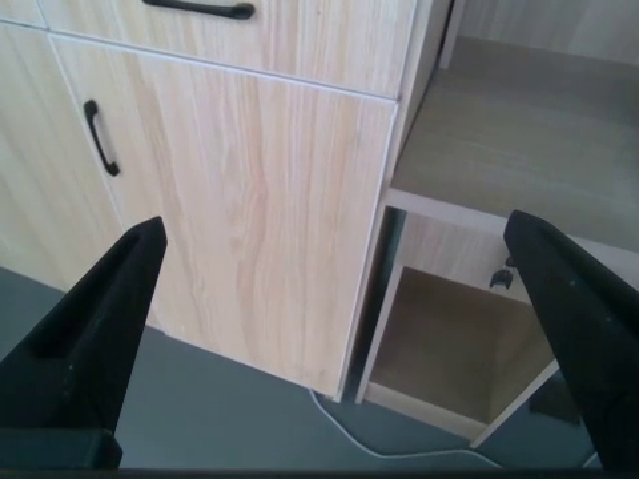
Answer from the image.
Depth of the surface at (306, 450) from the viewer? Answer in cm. Around 101.4 cm.
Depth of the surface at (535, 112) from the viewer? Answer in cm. Around 66.3 cm.
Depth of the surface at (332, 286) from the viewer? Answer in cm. Around 71.6 cm.
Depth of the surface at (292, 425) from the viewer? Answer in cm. Around 104.7 cm.
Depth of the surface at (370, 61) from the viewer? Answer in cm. Around 43.9 cm.
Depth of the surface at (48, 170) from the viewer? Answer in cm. Around 79.4 cm.
